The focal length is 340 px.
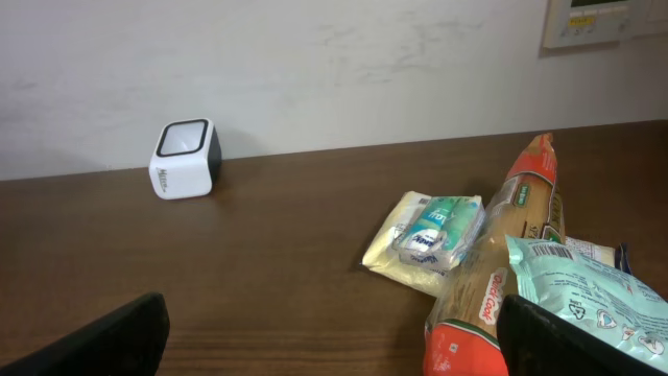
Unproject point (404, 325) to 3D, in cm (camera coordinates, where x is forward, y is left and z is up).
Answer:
(28.6, -6.2, -11.7)

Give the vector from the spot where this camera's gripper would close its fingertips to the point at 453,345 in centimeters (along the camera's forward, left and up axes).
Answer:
(11.7, -7.7, -6.5)

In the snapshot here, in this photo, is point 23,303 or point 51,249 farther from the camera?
point 51,249

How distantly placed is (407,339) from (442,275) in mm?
60

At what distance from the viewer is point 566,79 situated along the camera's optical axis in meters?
0.56

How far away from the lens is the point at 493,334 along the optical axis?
21.2 centimetres

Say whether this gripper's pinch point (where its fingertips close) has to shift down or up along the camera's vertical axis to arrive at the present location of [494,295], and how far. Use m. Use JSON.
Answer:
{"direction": "down", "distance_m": 0.040}

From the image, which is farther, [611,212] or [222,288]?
[611,212]

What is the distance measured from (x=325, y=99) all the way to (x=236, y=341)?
1.379ft

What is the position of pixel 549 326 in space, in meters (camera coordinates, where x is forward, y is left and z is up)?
(0.074, -0.048, -0.031)

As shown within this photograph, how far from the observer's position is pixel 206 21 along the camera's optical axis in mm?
531

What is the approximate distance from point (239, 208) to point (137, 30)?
340 mm

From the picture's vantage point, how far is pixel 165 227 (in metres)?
0.47

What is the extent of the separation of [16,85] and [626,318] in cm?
86.7

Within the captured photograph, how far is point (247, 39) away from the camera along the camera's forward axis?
0.54 metres

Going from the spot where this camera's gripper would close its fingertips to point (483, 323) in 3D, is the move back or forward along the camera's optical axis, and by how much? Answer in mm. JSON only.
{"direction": "forward", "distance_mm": 122}

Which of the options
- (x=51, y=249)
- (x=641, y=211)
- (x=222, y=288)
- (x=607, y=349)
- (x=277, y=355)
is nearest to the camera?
(x=607, y=349)

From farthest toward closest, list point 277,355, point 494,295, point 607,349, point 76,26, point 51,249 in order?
point 76,26
point 51,249
point 277,355
point 494,295
point 607,349

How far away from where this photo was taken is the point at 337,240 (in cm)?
39.6

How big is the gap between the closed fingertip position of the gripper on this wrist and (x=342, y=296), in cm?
23.7

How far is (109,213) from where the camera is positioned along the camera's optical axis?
516mm

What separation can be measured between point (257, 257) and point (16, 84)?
0.57 metres

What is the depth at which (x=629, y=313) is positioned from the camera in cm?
20.4

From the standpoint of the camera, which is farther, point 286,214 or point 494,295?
point 286,214

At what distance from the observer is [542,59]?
547mm

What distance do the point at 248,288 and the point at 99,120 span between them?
495 mm

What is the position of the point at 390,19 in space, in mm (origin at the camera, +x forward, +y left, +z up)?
(525, -93, 260)
